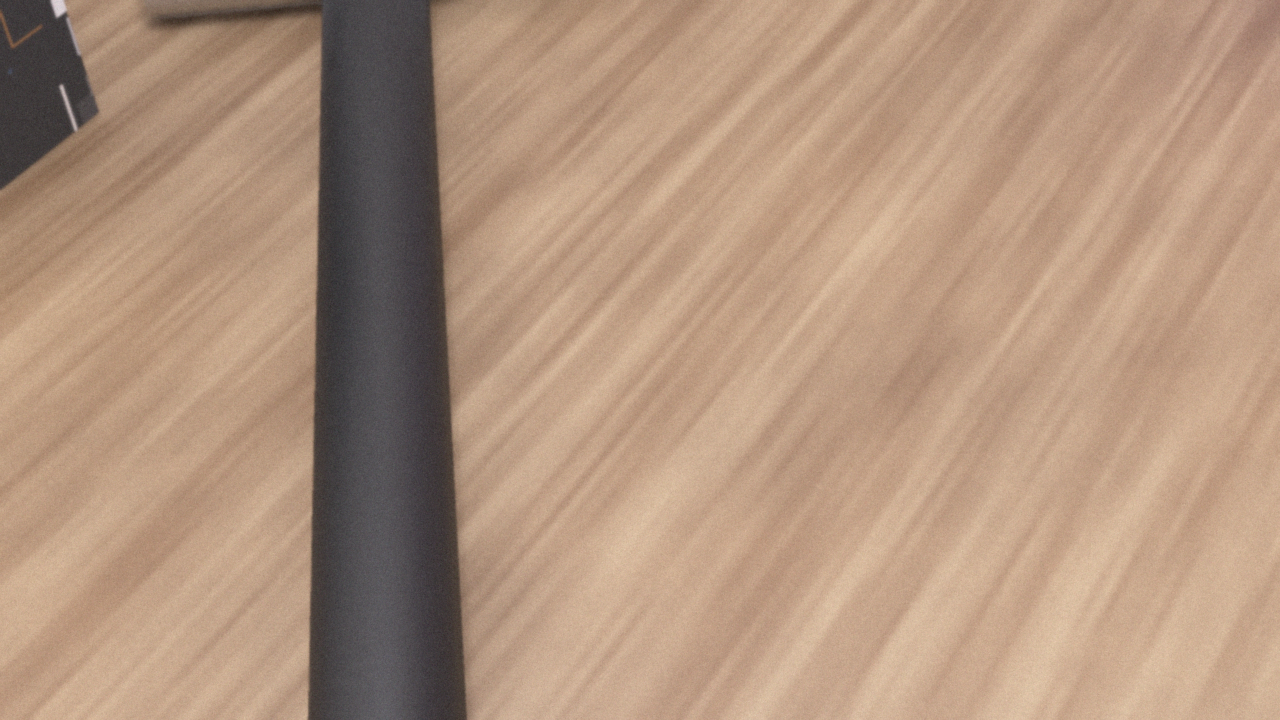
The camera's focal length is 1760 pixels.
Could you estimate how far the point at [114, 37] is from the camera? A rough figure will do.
About 43 centimeters.
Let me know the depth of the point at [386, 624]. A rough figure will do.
About 28 centimeters.
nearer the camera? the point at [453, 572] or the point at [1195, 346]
The point at [453, 572].
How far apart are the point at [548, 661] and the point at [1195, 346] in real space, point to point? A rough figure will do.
About 14 centimeters.
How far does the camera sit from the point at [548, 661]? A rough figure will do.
About 30 centimeters.
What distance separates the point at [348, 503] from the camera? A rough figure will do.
About 29 centimeters.
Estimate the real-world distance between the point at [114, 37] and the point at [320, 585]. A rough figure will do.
About 20 centimeters.
